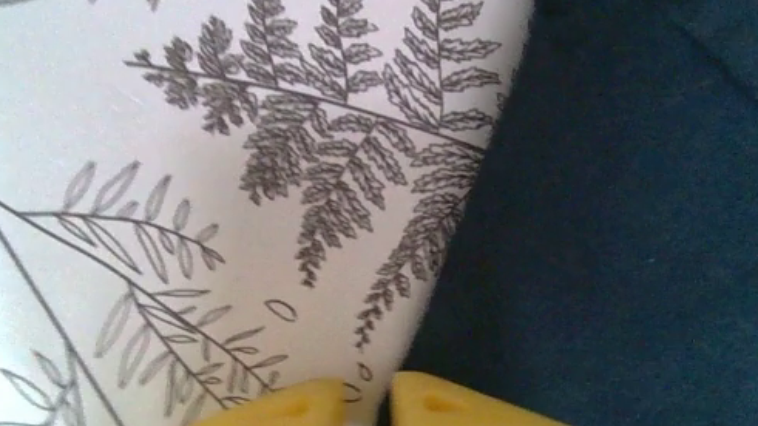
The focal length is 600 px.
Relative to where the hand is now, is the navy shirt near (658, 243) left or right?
Going by the photo, right.
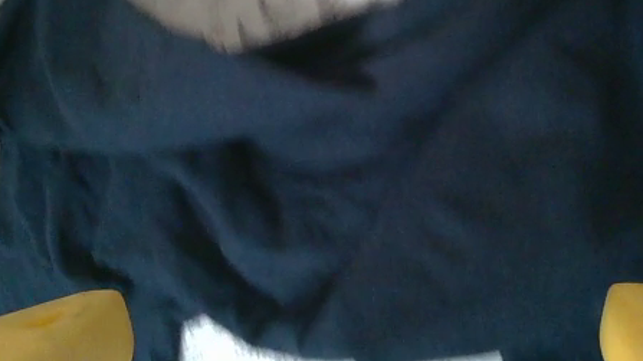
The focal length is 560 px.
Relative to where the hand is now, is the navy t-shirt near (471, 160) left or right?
Going by the photo, right.
